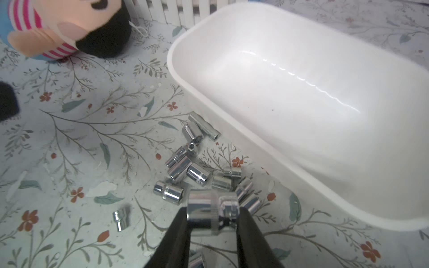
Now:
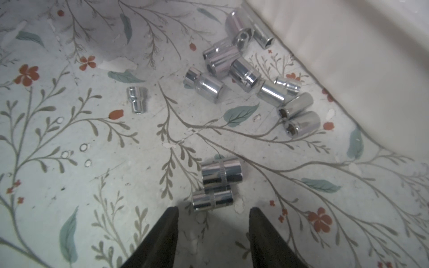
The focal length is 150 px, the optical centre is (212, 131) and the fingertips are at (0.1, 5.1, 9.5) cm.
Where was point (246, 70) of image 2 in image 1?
[199, 172]
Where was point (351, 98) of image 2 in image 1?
[281, 179]
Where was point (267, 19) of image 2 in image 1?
[209, 123]
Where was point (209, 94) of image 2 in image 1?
[173, 200]
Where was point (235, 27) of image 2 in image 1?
[188, 136]
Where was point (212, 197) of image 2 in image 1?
out of view
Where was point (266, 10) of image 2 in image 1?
[206, 118]
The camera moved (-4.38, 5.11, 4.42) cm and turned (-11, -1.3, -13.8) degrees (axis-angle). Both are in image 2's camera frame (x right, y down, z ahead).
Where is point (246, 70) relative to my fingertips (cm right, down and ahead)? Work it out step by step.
Match in image 1: (199, 172)
Lens distortion: small, but non-square pixels can throw off triangulation
Estimated depth ≈ 11.8 cm
Right of the camera ≈ 2.7 cm
Down from the camera ≈ -4.5 cm
From the fingertips = (right, down, depth) - fingertips = (2.7, -4.5, 11.8) - (0.1, 5.1, 9.5) = (2.6, -9.6, 2.3) cm
Is that point where the fingertips would close? no
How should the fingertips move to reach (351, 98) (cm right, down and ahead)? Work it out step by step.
Match in image 1: (281, 179)
Lens distortion: small
Without the rotation = (281, 179) rotated by (11, 1.3, 13.8) degrees = (272, 164)
Shift in x = 272 - 351 = -79 px
Pixels from centre = 272 - 212 = 60 px
Depth = (focal length * move right - pixels from centre * move ahead) / shift = (150 * (-4.38) - 60 * 4.42) / (-79) = (-657 - 265.2) / (-79) = -922.2 / (-79) = 11.7 cm
Right of the camera ≈ 10.9 cm
Down from the camera ≈ -2.4 cm
From the fingertips = (right, down, depth) - fingertips = (10.9, -2.4, 11.7) - (0.1, 5.1, 9.5) = (10.8, -7.5, 2.2) cm
Is that point where the fingertips would close? no
